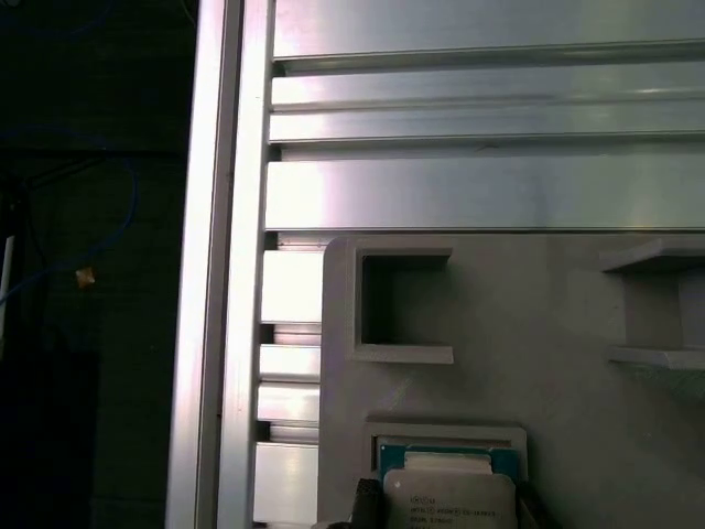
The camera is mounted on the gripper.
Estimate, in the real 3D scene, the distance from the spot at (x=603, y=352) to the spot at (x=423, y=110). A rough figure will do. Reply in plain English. Taking depth into account, the spot at (x=603, y=352) and the spot at (x=423, y=110) are 12 centimetres apart.
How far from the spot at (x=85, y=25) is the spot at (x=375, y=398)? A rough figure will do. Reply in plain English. distance from the spot at (x=375, y=398) to the spot at (x=85, y=25) is roughly 130 centimetres
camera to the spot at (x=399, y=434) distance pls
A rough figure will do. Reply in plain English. The range from the camera to the spot at (x=399, y=434) is 15 centimetres.
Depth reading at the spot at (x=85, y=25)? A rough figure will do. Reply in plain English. The estimated depth of the spot at (x=85, y=25) from the camera is 107 centimetres.
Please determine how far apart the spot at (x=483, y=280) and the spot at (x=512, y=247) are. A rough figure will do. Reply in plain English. In the real scene, the spot at (x=483, y=280) and the spot at (x=512, y=247) are separated by 2 centimetres, point to point.
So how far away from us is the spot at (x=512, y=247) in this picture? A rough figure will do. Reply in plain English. Along the camera's viewing axis, the spot at (x=512, y=247) is 17 centimetres out.
